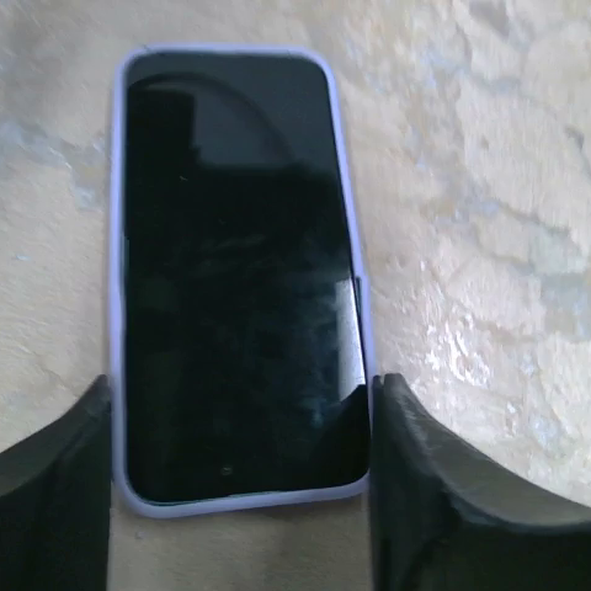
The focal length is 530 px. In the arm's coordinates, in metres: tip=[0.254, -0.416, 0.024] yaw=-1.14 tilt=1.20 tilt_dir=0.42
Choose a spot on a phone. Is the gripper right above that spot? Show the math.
Phone: pixel (240, 337)
Going straight down, the gripper lands at: (262, 395)
Error right in the image: about -0.007 m
Error up in the image: about 0.018 m
Image right, in the arm's axes = (cos(yaw), sin(yaw)) = (cos(-1.14), sin(-1.14)) = (0.418, -0.909)
Image up, in the arm's axes = (-sin(yaw), cos(yaw)) = (0.909, 0.418)
Move = error right * image right + error up * image up = -0.007 * (0.418, -0.909) + 0.018 * (0.909, 0.418) = (0.013, 0.014) m
Target = tip + move = (0.254, -0.416) + (0.013, 0.014) = (0.267, -0.402) m
Distance to move = sqrt(0.013^2 + 0.014^2) = 0.019 m
Lined up (within 0.02 m)? 0.019 < 0.02, so yes
